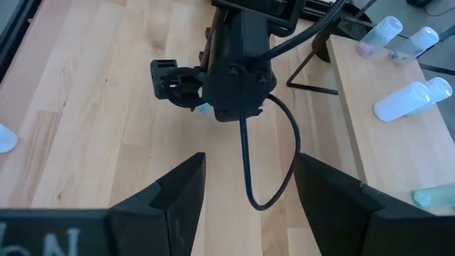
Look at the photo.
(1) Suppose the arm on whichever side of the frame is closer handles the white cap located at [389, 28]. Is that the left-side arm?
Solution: no
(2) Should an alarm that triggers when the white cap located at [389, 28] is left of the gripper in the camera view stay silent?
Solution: yes
